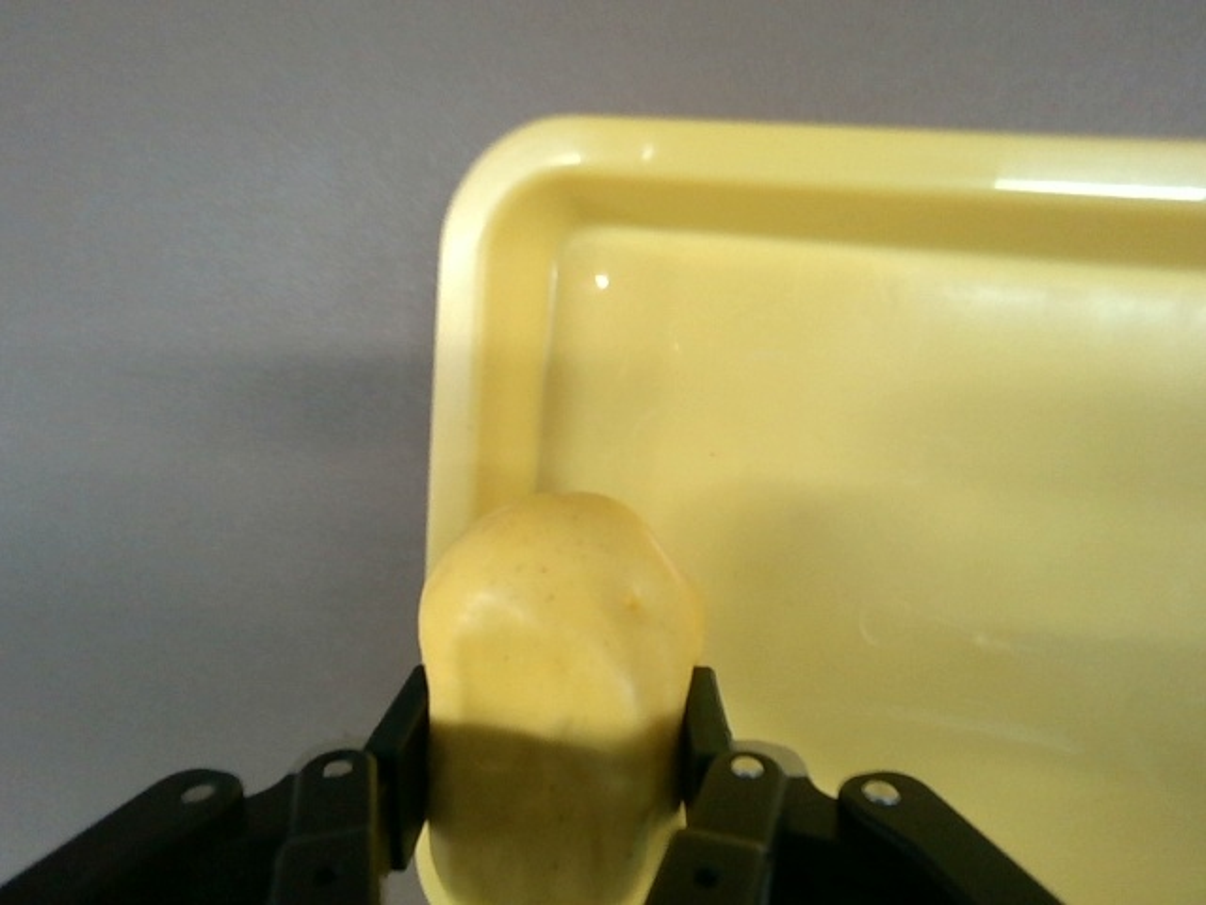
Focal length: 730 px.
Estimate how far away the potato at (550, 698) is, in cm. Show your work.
Real size ≈ 4.8 cm
Opposite edges: (427, 697), (686, 700)
Size in the image = sqrt((686 - 427)^2 + (700 - 697)^2) = 259 px
Depth = focal length * real size / size in the image = 730 * 4.8 / 259 = 13.5 cm
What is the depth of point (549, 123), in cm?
19.7
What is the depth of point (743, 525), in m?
0.22
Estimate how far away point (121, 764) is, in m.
0.32
